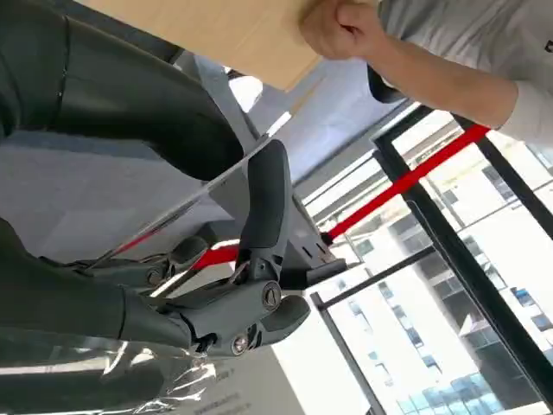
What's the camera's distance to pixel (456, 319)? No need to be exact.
The camera is 11 ft from pixel (456, 319).
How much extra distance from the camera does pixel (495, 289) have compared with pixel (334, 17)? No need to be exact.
Around 9 ft, I think.
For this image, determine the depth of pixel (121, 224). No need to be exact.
Around 8 ft.
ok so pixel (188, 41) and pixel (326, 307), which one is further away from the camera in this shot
I think pixel (326, 307).
